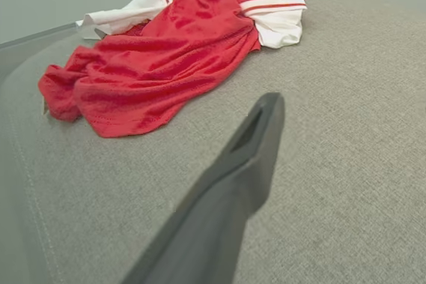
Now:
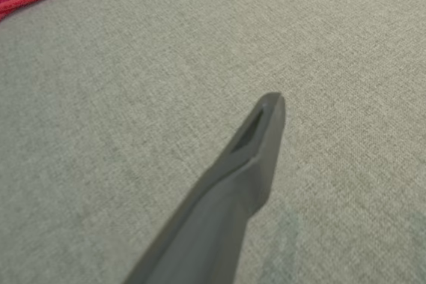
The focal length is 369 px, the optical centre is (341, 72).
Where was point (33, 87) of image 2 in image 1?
hidden
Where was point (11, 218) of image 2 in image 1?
[266, 246]
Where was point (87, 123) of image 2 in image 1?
[294, 181]
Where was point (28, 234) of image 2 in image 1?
[286, 255]
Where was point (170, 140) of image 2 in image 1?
[358, 192]
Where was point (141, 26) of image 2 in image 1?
[300, 111]
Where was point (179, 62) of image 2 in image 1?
[339, 138]
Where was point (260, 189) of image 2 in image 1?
on the gripper
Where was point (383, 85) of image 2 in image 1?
out of view
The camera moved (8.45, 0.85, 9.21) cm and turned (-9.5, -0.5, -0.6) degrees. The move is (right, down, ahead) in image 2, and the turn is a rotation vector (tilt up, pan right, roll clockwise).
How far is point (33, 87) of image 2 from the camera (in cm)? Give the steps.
In image 1: hidden, so can't triangulate
Depth by eye ≈ 18.5 cm
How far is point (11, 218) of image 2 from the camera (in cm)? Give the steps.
In image 1: (266, 246)
Lens distortion: too large to triangulate
Depth by eye ≈ 13.7 cm
